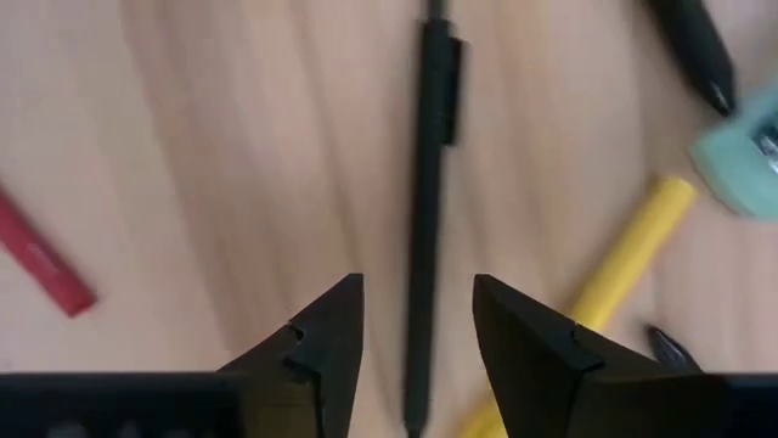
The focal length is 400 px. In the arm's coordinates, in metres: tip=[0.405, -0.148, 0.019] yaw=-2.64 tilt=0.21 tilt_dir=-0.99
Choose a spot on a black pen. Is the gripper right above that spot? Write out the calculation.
Black pen: pixel (432, 183)
Going straight down, the gripper lands at: (419, 272)
Gap right in the image ≈ 0.004 m
Gap up in the image ≈ 0.028 m
Image right, in the arm's axes = (cos(yaw), sin(yaw)) = (cos(-2.64), sin(-2.64)) = (-0.877, -0.481)
Image up, in the arm's axes = (-sin(yaw), cos(yaw)) = (0.481, -0.877)
Move = gap right × image right + gap up × image up = 0.004 × (-0.877, -0.481) + 0.028 × (0.481, -0.877) = (0.010, -0.026) m
Goal = tip + move = (0.405, -0.148) + (0.010, -0.026) = (0.415, -0.174) m
Distance to move = √(0.010² + (-0.026)²) = 0.028 m
Lined up (within 0.02 m)? 0.028 ≥ 0.02, so no
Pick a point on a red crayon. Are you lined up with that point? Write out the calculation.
Red crayon: pixel (43, 262)
Going straight down, the gripper lands at: (419, 272)
Gap right in the image ≈ -0.120 m
Gap up in the image ≈ 0.003 m
Image right, in the arm's axes = (cos(yaw), sin(yaw)) = (cos(-2.64), sin(-2.64)) = (-0.877, -0.481)
Image up, in the arm's axes = (-sin(yaw), cos(yaw)) = (0.481, -0.877)
Move = gap right × image right + gap up × image up = -0.120 × (-0.877, -0.481) + 0.003 × (0.481, -0.877) = (0.107, 0.055) m
Goal = tip + move = (0.405, -0.148) + (0.107, 0.055) = (0.512, -0.093) m
Distance to move = √(0.107² + 0.055²) = 0.120 m
Lined up (within 0.02 m)? 0.120 ≥ 0.02, so no
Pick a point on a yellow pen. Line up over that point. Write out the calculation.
Yellow pen: pixel (632, 256)
Going straight down, the gripper lands at: (419, 272)
Gap right in the image ≈ 0.067 m
Gap up in the image ≈ 0.006 m
Image right, in the arm's axes = (cos(yaw), sin(yaw)) = (cos(-2.64), sin(-2.64)) = (-0.877, -0.481)
Image up, in the arm's axes = (-sin(yaw), cos(yaw)) = (0.481, -0.877)
Move = gap right × image right + gap up × image up = 0.067 × (-0.877, -0.481) + 0.006 × (0.481, -0.877) = (-0.056, -0.037) m
Goal = tip + move = (0.405, -0.148) + (-0.056, -0.037) = (0.349, -0.185) m
Distance to move = √((-0.056)² + (-0.037)²) = 0.067 m
Lined up before moving (within 0.02 m)? 0.067 ≥ 0.02, so no
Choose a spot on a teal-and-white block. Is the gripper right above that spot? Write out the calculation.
Teal-and-white block: pixel (747, 145)
Going straight down, the gripper lands at: (419, 272)
Gap right in the image ≈ 0.092 m
Gap up in the image ≈ 0.039 m
Image right, in the arm's axes = (cos(yaw), sin(yaw)) = (cos(-2.64), sin(-2.64)) = (-0.877, -0.481)
Image up, in the arm's axes = (-sin(yaw), cos(yaw)) = (0.481, -0.877)
Move = gap right × image right + gap up × image up = 0.092 × (-0.877, -0.481) + 0.039 × (0.481, -0.877) = (-0.062, -0.078) m
Goal = tip + move = (0.405, -0.148) + (-0.062, -0.078) = (0.343, -0.226) m
Distance to move = √((-0.062)² + (-0.078)²) = 0.100 m
Lined up (within 0.02 m)? 0.100 ≥ 0.02, so no
